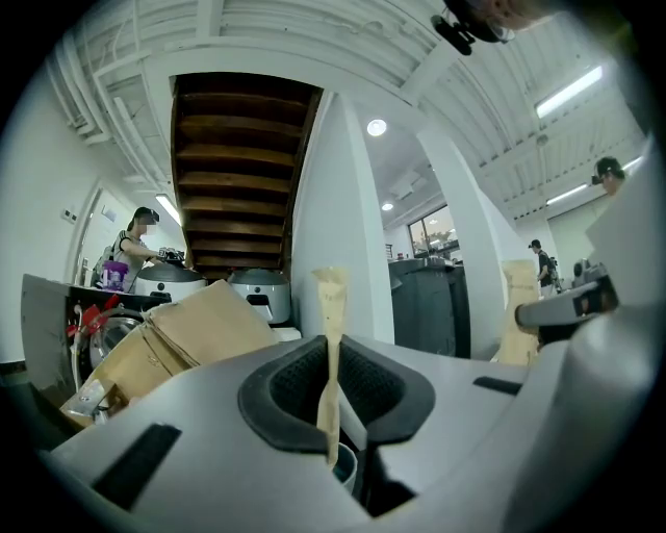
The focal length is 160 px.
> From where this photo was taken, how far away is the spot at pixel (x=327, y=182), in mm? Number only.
1017
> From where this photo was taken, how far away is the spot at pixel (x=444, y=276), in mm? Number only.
828
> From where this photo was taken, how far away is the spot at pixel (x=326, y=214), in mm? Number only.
1002
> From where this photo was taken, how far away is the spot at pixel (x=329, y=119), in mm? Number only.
1056
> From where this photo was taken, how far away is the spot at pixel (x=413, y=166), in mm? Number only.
4463
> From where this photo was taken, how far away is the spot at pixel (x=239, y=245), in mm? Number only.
1799
